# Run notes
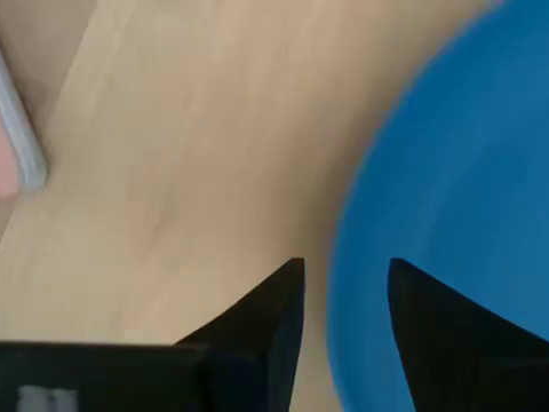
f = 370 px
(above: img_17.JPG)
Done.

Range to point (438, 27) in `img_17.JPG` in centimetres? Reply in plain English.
The photo places point (438, 27) in `img_17.JPG` at a depth of 13.1 cm.
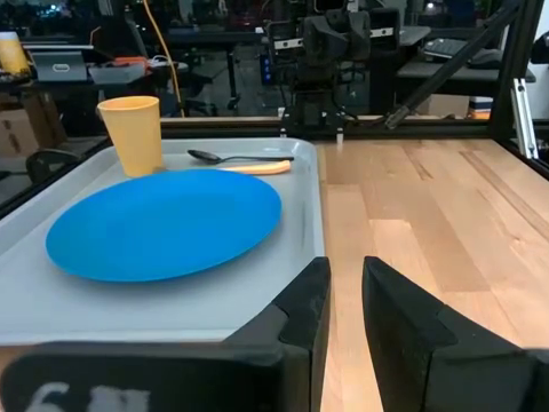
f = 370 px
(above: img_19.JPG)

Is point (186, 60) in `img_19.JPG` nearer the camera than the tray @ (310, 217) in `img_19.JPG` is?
No.
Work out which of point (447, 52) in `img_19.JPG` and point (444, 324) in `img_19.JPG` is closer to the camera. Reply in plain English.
Weighing point (447, 52) in `img_19.JPG` against point (444, 324) in `img_19.JPG` for camera distance, the nearer is point (444, 324) in `img_19.JPG`.
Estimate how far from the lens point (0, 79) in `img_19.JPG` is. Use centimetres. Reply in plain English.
Point (0, 79) in `img_19.JPG` sits 185.5 cm from the camera.
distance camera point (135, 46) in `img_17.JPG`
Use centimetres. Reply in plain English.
Looking through the camera, point (135, 46) in `img_17.JPG` is about 12.8 cm away.
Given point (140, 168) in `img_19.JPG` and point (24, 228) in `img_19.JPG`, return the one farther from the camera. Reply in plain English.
Between point (140, 168) in `img_19.JPG` and point (24, 228) in `img_19.JPG`, the one lying at greater depth is point (140, 168) in `img_19.JPG`.
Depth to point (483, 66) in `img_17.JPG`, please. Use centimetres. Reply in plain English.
The range from the camera to point (483, 66) in `img_17.JPG` is 12.5 cm.
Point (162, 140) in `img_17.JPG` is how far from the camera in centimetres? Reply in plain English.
The z-distance from the camera to point (162, 140) in `img_17.JPG` is 13.4 cm.
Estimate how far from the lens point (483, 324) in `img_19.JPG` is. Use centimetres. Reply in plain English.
The estimated depth of point (483, 324) in `img_19.JPG` from the camera is 28.3 cm.
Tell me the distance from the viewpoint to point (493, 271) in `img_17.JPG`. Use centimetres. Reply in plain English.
The depth of point (493, 271) in `img_17.JPG` is 14.0 cm.
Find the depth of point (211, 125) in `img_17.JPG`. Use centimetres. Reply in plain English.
The camera's distance to point (211, 125) in `img_17.JPG` comes out to 13.4 cm.
